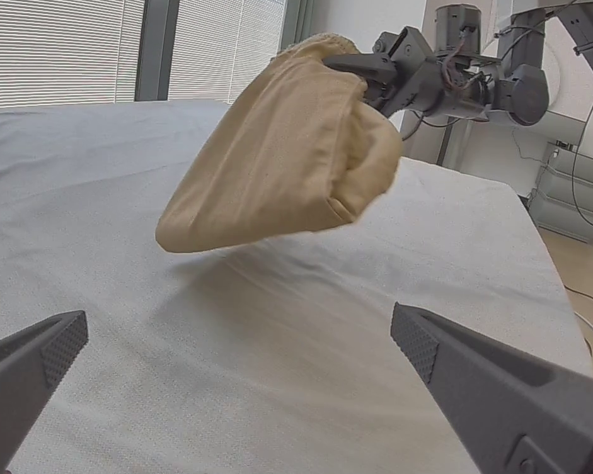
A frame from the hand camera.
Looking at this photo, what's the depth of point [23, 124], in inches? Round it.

24 in

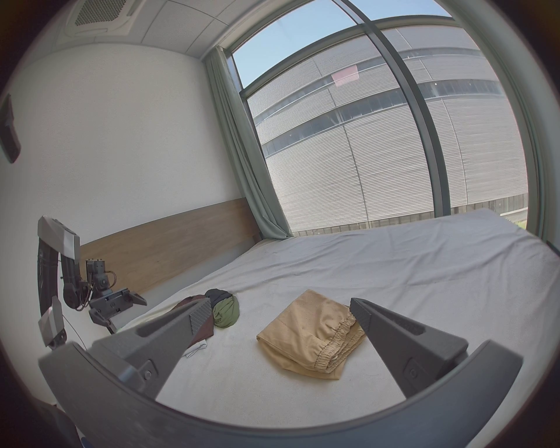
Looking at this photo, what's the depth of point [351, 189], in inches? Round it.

44 in

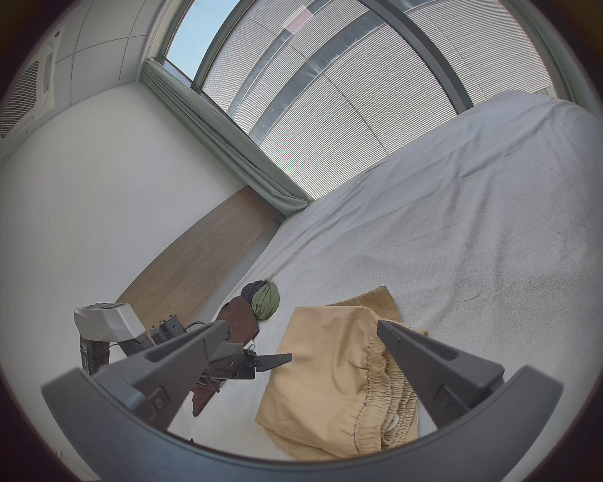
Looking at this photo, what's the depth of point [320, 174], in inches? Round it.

47 in

